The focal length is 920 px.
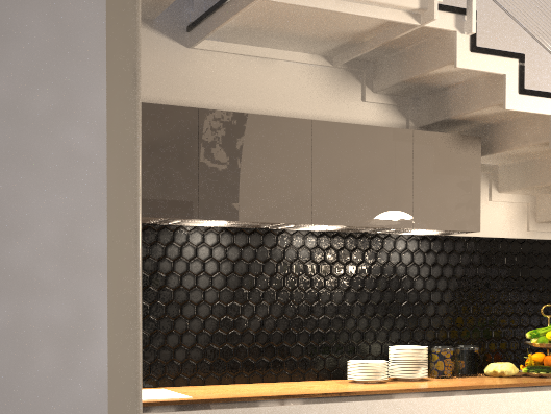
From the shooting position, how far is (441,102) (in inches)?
204

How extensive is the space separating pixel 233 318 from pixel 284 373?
0.42 m

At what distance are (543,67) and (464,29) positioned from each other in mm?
1545

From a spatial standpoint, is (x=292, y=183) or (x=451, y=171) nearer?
(x=292, y=183)

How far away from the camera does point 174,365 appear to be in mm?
4669

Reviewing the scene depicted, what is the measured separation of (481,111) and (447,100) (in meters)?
0.29

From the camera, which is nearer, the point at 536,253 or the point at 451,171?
the point at 451,171

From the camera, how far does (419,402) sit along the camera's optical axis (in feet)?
15.0

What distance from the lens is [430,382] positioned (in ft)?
16.1

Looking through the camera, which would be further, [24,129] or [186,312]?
[186,312]

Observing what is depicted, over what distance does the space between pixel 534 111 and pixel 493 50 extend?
14.8 inches

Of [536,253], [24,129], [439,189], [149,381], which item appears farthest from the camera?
[536,253]

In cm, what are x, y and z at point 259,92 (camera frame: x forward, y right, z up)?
(502, -8, 60)

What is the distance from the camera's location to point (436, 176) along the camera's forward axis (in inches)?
197

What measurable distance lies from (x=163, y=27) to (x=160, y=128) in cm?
69

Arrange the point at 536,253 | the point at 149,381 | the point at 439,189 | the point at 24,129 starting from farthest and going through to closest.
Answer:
the point at 536,253 → the point at 439,189 → the point at 149,381 → the point at 24,129

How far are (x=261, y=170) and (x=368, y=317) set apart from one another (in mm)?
1138

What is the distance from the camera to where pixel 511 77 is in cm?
460

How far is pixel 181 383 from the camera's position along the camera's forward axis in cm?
468

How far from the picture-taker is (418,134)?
16.4 feet

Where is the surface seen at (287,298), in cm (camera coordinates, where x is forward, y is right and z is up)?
(496, 7, -49)

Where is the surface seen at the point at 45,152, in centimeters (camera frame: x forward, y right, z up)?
(48, -12, 3)

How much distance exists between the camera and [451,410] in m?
4.63
